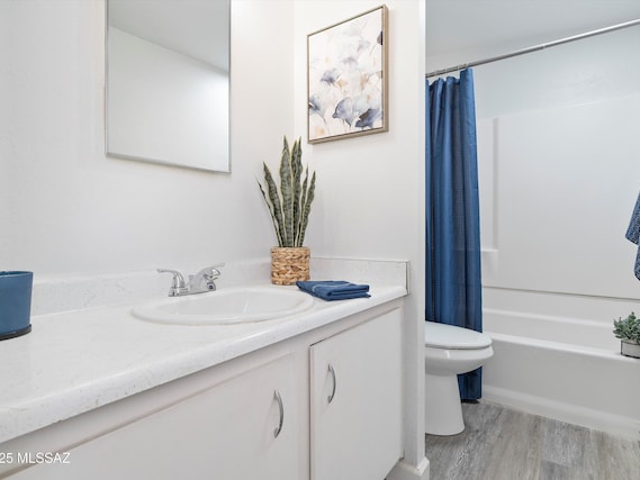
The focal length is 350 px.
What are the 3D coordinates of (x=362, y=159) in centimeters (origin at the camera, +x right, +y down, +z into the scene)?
(19, -36, 154)

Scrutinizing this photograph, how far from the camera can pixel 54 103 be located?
98cm

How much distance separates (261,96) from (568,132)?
2.26m

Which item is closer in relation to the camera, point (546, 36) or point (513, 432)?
point (513, 432)

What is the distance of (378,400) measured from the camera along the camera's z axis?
1.22m

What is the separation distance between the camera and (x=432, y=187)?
2.18 metres

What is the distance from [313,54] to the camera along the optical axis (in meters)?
1.66

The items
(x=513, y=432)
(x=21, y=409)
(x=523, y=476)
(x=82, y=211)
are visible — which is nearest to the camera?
(x=21, y=409)

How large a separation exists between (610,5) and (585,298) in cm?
196

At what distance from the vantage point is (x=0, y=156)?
89 cm

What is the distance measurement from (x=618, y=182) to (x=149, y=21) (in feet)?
9.44

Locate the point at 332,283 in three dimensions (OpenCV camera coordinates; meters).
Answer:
(0.05, 0.16, 1.25)

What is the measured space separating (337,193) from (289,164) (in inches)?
10.3

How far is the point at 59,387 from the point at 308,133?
1411mm

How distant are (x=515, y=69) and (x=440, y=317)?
6.71 ft

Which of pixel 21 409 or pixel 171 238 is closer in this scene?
pixel 21 409

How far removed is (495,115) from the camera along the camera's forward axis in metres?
2.78

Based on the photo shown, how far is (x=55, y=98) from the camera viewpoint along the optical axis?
0.98 m

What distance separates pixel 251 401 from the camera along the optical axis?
75cm

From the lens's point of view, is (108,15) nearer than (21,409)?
No

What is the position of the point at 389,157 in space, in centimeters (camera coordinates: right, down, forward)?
(29, -34, 146)

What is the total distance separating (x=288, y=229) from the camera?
59.8 inches

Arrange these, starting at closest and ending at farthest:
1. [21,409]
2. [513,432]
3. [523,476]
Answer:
[21,409], [523,476], [513,432]
